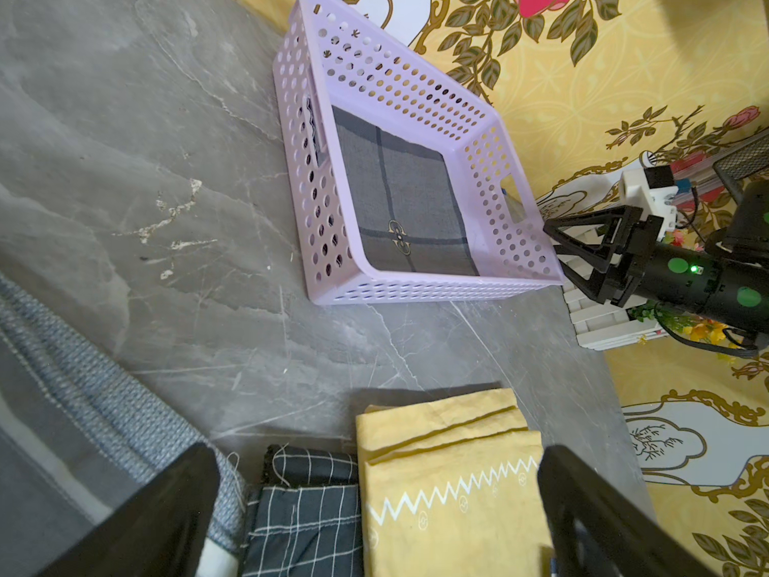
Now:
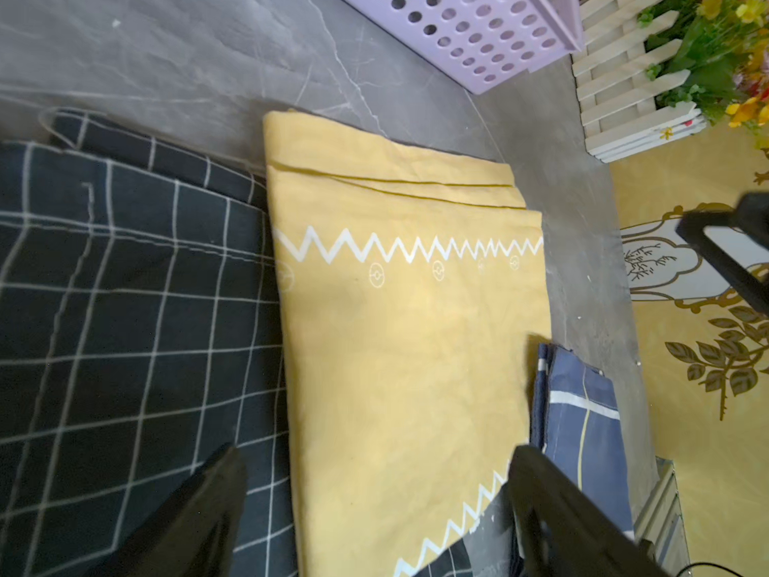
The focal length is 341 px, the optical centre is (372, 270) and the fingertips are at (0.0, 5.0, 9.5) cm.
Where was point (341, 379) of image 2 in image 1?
out of view
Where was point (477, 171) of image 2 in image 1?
[487, 402]
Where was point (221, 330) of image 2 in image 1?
out of view
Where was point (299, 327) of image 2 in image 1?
[379, 574]
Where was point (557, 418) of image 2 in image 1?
out of view
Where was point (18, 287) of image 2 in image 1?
[265, 572]
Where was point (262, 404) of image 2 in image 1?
out of view
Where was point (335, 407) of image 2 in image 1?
out of view
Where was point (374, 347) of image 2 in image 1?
out of view
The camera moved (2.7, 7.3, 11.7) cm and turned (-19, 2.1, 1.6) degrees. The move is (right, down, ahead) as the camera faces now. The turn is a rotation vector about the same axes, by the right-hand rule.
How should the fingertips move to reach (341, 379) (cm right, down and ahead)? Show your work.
Match in image 1: out of view, so can't triangulate
Depth ≈ 14.5 cm
Right of the camera ≈ -1.4 cm
Down from the camera ≈ 4.4 cm
Offset = (right, down, depth) − fingertips = (-1.4, 4.4, 14.5) − (0.0, 5.0, 9.5) = (-1.4, -0.6, 5.0) cm
Would the fingertips close on that exact spot? no
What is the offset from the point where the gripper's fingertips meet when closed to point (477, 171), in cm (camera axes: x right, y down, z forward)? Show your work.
Match in image 1: (487, 402)
Lens distortion: small, but non-square pixels can throw off triangulation
Depth ≈ 26.0 cm
Right of the camera ≈ 8.0 cm
Down from the camera ≈ -7.1 cm
Offset = (right, down, depth) − fingertips = (8.0, -7.1, 26.0) − (0.0, 5.0, 9.5) = (8.0, -12.1, 16.5) cm
Would the fingertips close on that exact spot? no
